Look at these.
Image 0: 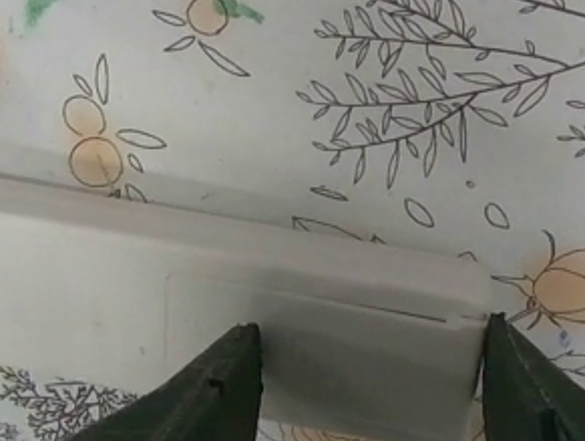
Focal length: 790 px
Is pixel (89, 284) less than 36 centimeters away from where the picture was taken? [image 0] yes
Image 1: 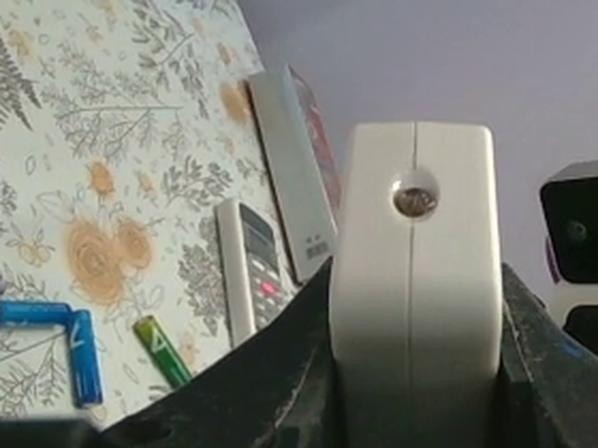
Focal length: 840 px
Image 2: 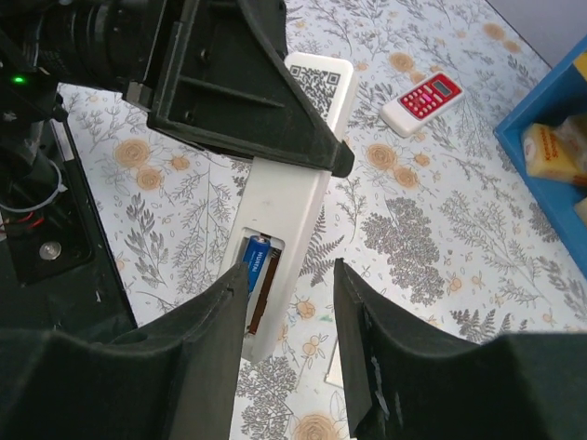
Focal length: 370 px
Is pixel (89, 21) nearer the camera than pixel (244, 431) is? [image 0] no
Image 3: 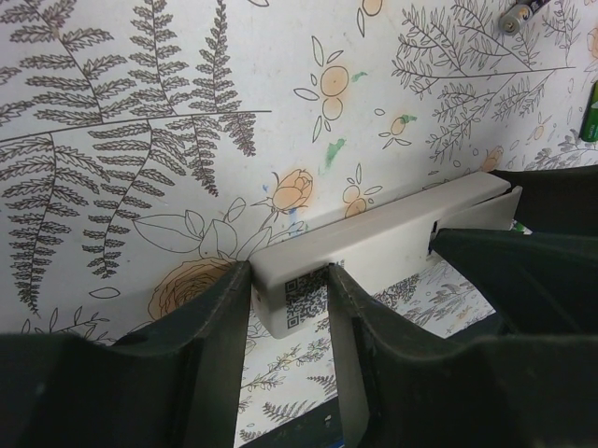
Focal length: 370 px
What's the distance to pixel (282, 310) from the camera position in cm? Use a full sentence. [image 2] From where the picture was taken, pixel (282, 310) is about 17 centimeters away.
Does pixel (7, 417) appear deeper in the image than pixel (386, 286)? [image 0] yes
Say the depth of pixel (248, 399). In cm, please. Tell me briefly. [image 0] The depth of pixel (248, 399) is 13 centimeters.
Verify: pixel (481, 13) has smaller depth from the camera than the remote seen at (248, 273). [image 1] no
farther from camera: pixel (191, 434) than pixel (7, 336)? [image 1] no
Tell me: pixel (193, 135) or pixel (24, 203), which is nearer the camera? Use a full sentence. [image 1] In the comparison between pixel (193, 135) and pixel (24, 203), the closer to the camera is pixel (24, 203).
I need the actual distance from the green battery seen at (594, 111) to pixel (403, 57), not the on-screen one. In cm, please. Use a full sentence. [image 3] The distance separating the green battery seen at (594, 111) and pixel (403, 57) is roughly 19 centimeters.
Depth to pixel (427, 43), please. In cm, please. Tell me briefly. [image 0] The camera is separated from pixel (427, 43) by 15 centimeters.
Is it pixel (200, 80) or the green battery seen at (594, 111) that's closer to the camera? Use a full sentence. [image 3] In the depth comparison of pixel (200, 80) and the green battery seen at (594, 111), the closer one is pixel (200, 80).
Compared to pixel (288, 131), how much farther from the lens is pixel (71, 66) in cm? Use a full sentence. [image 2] The offset in depth of pixel (71, 66) relative to pixel (288, 131) is 5 centimeters.
